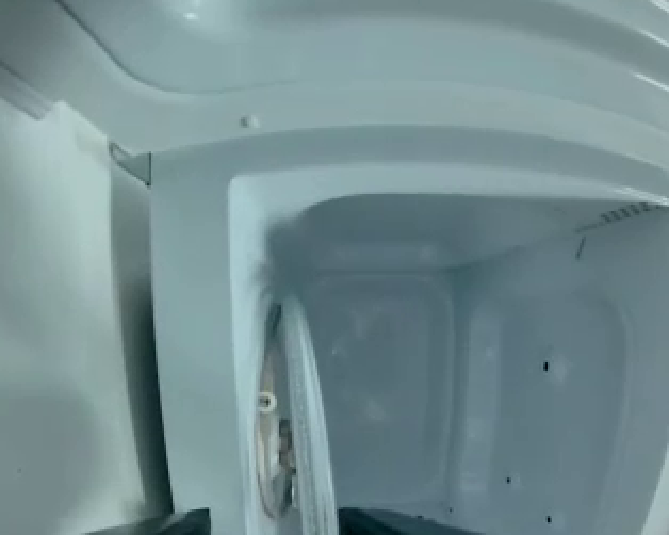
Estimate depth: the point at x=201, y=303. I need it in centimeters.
Approximately 9.4 cm.

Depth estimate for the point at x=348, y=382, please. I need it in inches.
About 13.7 in.

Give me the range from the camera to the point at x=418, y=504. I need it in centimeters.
Roughly 31.6 cm from the viewpoint.

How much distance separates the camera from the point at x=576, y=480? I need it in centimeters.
The point at x=576, y=480 sits about 15.6 cm away.

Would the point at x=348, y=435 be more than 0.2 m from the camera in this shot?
yes

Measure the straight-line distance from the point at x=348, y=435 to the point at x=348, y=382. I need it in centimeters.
~6.5 cm

